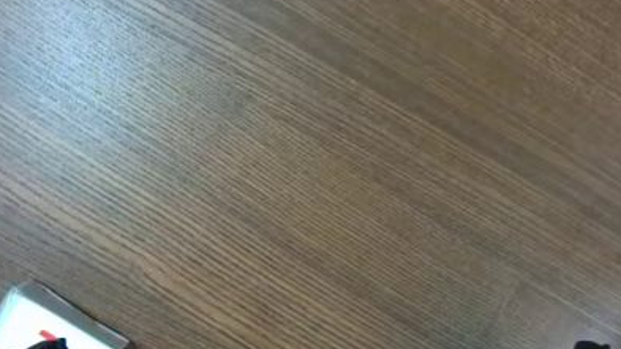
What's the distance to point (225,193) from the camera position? ~24.0 cm
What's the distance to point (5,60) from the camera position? ~23.1 cm
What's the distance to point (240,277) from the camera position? ~23.9 cm
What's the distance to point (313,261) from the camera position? ~24.4 cm
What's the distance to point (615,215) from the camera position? ~26.5 cm
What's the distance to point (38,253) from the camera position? ~22.8 cm
